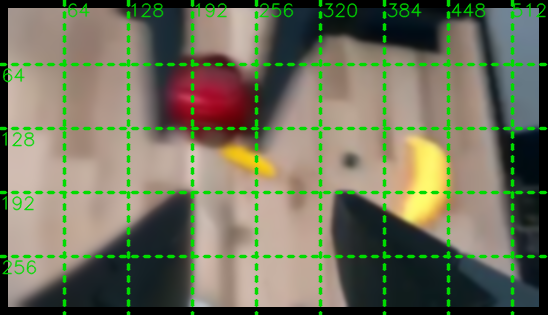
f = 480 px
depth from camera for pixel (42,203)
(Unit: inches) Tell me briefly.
15.8 inches, roughly.

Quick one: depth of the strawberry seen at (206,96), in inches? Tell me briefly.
Maybe 4.5 inches.

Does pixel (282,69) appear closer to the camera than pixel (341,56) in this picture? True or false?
True.

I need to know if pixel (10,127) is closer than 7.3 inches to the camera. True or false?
False.

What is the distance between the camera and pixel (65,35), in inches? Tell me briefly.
Approximately 17.2 inches.

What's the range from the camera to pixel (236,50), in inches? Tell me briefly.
Roughly 19.5 inches.

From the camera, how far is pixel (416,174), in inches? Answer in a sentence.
It's 20.6 inches away.

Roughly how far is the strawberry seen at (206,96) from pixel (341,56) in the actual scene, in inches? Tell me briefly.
Around 17.6 inches, point to point.

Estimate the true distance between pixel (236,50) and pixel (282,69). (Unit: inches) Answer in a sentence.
It comes to 15.1 inches.

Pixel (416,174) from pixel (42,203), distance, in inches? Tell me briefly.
Around 14.5 inches, point to point.

